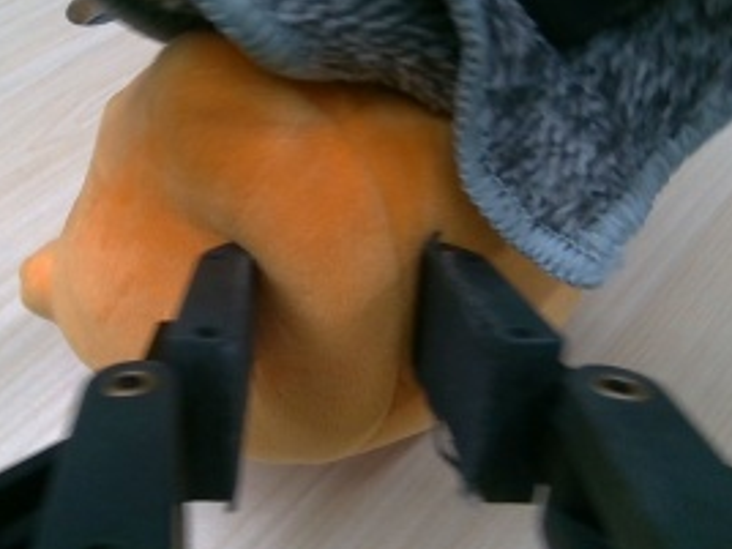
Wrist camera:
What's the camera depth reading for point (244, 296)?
About 8.4cm.
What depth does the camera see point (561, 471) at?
About 7.6cm.
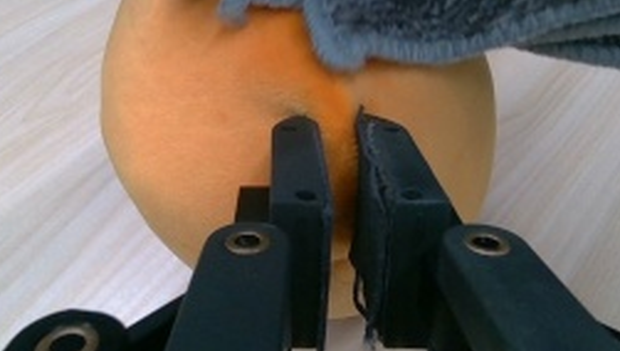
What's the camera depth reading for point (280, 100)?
About 10.1cm.
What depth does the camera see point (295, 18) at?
About 9.8cm.
